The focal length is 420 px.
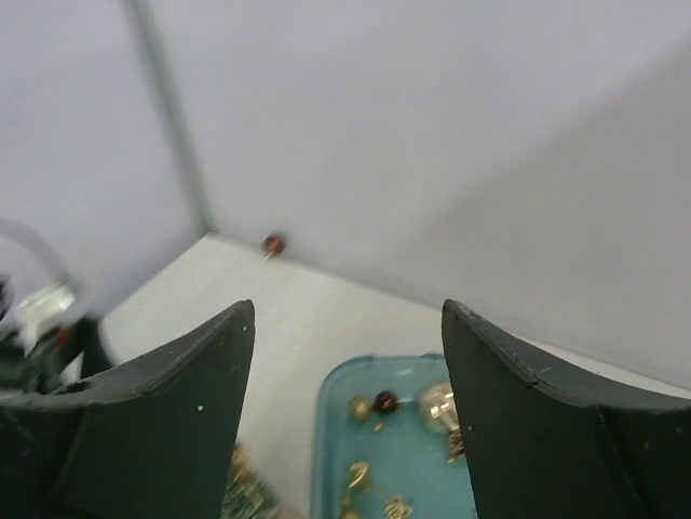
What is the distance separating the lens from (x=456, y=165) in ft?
2.157

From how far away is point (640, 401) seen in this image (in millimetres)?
62

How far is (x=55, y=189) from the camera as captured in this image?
2.441 feet

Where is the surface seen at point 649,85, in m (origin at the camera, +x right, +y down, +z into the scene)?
(0.344, -0.202, 0.480)

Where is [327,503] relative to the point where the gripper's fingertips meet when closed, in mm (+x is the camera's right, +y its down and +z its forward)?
(-27, 284, 373)

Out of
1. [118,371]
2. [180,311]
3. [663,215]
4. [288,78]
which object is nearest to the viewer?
[118,371]

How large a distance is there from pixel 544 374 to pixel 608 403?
22 millimetres

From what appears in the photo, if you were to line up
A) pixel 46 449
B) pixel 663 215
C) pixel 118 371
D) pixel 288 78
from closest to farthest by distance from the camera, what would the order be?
pixel 46 449
pixel 118 371
pixel 663 215
pixel 288 78

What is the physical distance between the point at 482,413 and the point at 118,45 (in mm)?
914

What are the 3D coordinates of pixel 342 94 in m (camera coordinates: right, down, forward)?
(-0.012, -0.270, 0.681)

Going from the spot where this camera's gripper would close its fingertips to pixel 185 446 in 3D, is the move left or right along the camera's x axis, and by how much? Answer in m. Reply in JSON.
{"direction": "left", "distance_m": 0.033}

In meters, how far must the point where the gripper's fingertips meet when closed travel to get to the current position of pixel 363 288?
0.748

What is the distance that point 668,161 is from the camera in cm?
51.3

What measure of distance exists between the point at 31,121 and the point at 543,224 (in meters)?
0.834

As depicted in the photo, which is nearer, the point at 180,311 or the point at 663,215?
the point at 663,215

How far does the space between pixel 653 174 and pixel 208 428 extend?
0.618 metres

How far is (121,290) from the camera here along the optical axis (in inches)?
36.37

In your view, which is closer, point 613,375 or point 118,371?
point 118,371

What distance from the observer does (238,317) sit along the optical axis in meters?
0.130

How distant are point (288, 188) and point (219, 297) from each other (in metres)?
0.273

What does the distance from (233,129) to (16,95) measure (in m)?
0.347

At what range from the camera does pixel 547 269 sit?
0.683 m

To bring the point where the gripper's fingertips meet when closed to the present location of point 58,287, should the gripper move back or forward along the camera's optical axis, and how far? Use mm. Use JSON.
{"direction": "forward", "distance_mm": 306}

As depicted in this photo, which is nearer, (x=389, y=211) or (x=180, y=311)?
(x=389, y=211)

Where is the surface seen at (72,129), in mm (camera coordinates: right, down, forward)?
(-492, -235, 740)

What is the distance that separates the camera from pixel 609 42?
1.561 feet

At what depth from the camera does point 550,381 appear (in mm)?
78
